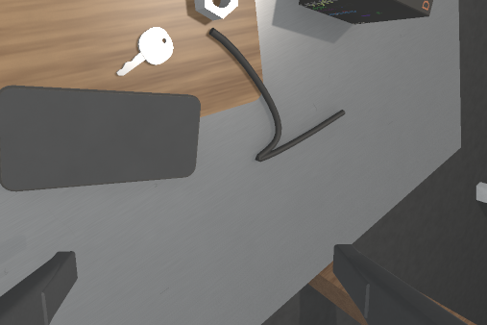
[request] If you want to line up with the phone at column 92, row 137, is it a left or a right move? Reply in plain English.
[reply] Left!
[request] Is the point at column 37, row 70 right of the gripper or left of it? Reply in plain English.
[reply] The point at column 37, row 70? left.
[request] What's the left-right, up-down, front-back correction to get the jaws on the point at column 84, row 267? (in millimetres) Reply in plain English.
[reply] To get to the point at column 84, row 267: 101 millimeters to the left, 93 millimeters down and 153 millimeters forward.
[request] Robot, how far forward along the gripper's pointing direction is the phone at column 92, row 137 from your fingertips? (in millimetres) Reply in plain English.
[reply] 143 millimeters from the fingertips.
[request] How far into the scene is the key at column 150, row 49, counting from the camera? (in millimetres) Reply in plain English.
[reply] It's roughly 263 millimeters from the lens.
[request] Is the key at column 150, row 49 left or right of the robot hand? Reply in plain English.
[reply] The key at column 150, row 49? left.
